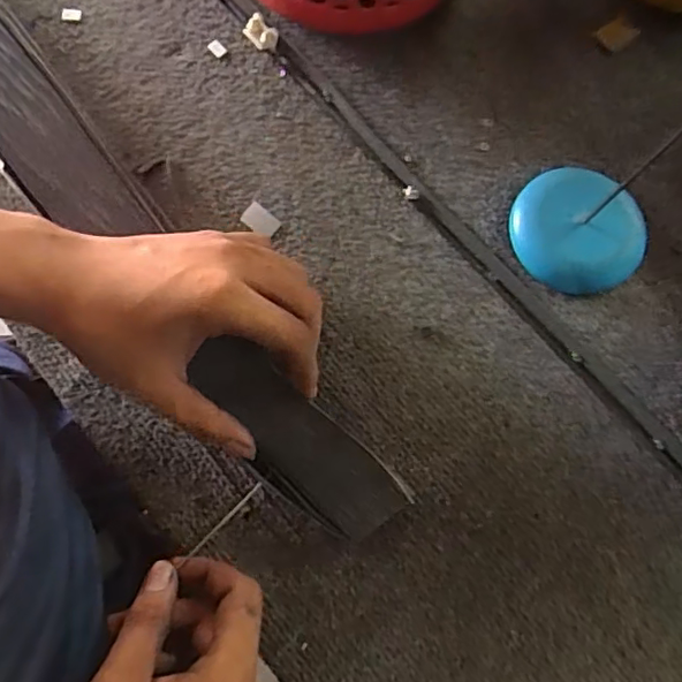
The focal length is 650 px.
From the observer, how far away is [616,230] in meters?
0.410

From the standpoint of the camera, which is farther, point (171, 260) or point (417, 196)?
point (417, 196)

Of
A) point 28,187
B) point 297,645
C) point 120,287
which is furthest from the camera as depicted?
point 28,187

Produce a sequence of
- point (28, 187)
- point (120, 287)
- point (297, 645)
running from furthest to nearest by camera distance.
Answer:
1. point (28, 187)
2. point (297, 645)
3. point (120, 287)

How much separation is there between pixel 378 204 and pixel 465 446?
0.167 metres

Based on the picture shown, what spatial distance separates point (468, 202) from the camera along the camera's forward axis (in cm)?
43.0

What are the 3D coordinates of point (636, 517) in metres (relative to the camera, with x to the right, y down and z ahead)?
(0.175, 0.105, 0.386)

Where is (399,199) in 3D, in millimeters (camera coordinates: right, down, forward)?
(39, -94, 434)

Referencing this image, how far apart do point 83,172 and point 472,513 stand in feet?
1.048

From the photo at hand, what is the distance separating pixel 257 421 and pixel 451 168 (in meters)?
0.210

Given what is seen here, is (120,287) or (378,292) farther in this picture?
(378,292)

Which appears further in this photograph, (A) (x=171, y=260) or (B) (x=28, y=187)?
(B) (x=28, y=187)

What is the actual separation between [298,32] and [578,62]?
19.8cm

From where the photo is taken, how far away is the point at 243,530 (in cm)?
38.5

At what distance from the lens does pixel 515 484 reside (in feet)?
1.282

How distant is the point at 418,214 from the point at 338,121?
87mm

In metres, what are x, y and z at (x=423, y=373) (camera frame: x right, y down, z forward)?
(0.052, 0.021, 0.409)

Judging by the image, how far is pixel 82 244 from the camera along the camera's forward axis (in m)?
0.337

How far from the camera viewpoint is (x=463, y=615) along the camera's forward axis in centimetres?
37.5

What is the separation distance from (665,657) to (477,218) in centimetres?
28.2

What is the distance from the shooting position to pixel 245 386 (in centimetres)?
38.1

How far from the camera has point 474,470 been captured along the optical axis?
392 mm

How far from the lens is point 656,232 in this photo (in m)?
0.427
